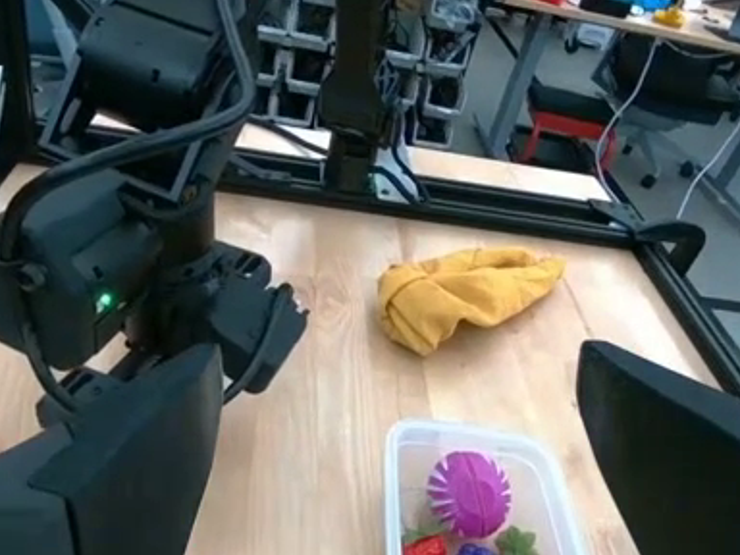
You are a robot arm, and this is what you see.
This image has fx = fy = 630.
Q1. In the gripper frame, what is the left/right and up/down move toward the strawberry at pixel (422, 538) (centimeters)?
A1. It's 4.4 cm right and 24.8 cm down in the gripper's frame.

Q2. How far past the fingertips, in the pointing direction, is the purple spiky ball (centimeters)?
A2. 23.0 cm from the fingertips.

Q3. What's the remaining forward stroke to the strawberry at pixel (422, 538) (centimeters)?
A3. Something like 21.3 cm.

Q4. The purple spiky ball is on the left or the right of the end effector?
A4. Going by the photo, right.

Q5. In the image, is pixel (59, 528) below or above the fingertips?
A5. Pixel (59, 528) appears below the fingertips in the image.

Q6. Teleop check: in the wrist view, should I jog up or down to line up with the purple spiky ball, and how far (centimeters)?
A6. You need 22.2 cm down.

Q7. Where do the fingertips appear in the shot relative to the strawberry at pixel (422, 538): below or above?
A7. In the shot, the fingertips are above the strawberry at pixel (422, 538).

